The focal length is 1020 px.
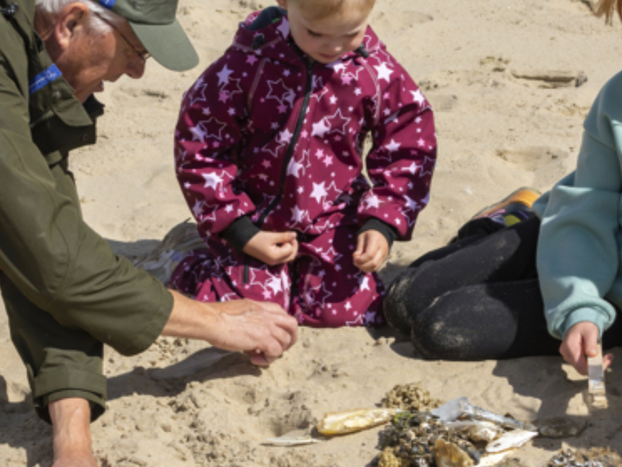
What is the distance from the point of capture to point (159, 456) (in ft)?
8.29

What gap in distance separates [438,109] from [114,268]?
2384mm

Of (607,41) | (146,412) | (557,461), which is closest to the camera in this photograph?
(557,461)

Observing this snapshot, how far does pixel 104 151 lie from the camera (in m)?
4.47

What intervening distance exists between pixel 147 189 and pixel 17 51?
187 centimetres

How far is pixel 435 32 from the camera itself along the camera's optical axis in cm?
543

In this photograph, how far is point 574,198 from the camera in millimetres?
2918

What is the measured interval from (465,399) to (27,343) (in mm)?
1155

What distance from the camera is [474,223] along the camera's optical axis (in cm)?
340

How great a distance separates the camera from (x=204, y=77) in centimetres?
312

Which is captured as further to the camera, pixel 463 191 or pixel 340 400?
pixel 463 191

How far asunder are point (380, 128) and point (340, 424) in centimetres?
103

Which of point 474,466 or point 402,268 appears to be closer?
point 474,466

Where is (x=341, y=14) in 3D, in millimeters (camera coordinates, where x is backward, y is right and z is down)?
(-2780, 85, -599)

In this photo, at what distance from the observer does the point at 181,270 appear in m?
3.36

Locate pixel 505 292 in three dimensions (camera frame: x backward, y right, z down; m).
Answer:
(-3.03, 0.58, 0.18)

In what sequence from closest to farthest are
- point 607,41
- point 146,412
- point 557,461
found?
point 557,461, point 146,412, point 607,41

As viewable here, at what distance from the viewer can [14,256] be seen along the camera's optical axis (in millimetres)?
2372

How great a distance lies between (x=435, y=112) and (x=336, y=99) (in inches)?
60.4

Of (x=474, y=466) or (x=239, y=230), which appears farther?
(x=239, y=230)

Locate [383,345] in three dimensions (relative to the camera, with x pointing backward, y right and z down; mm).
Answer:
(-3107, 222, 341)

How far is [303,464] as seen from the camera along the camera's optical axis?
8.08ft

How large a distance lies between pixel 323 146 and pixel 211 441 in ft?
3.32
